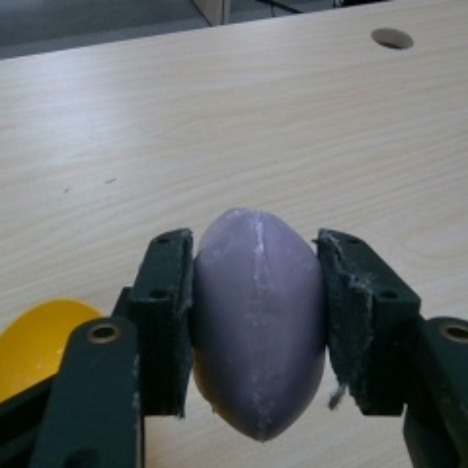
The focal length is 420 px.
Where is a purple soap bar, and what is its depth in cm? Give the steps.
Location: (258, 318)
Endpoints: (258, 211), (258, 439)
Size in the image = 439 - 211 = 228 px
Physical size ≈ 4.7 cm
Depth = focal length × physical size / size in the image = 420 × 4.7 / 228 = 8.7 cm
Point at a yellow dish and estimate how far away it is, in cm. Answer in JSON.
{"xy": [24, 355], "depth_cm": 19.4}
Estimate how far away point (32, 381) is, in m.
0.193
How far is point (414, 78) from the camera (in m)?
0.449
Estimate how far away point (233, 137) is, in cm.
37.2
